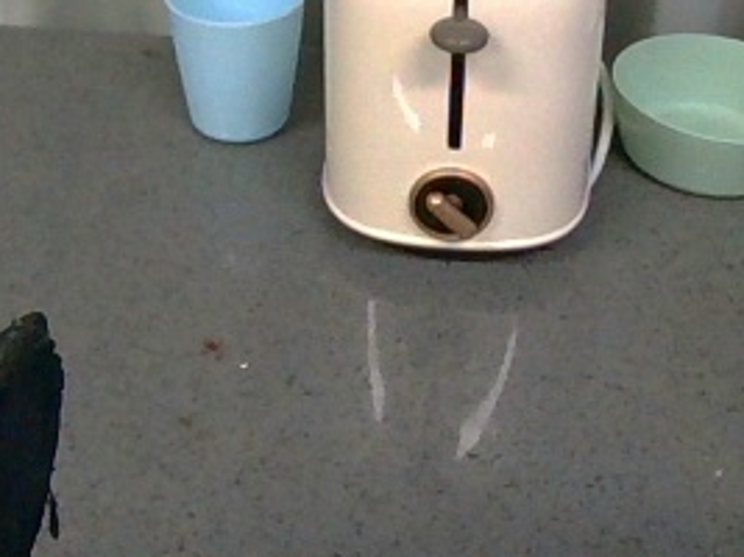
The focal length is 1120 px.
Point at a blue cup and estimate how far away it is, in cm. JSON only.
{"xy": [252, 79], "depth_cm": 62.7}
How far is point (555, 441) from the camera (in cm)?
46.4
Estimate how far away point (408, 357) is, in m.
0.506
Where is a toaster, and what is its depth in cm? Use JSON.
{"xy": [466, 107], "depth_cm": 50.0}
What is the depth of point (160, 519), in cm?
42.4
